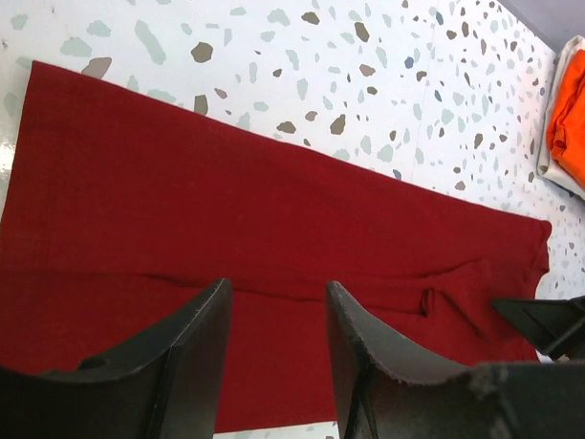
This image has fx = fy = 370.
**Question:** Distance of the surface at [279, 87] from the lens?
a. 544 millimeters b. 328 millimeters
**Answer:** b.

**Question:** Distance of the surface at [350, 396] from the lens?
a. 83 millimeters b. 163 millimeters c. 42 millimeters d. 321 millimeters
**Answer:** a.

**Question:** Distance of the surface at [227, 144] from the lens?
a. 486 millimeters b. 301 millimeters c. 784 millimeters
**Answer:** b.

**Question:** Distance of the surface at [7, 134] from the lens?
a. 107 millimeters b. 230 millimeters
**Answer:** b.

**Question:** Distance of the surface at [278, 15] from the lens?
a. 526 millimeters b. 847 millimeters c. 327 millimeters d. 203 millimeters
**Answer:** c.

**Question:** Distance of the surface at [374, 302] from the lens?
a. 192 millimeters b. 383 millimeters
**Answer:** b.

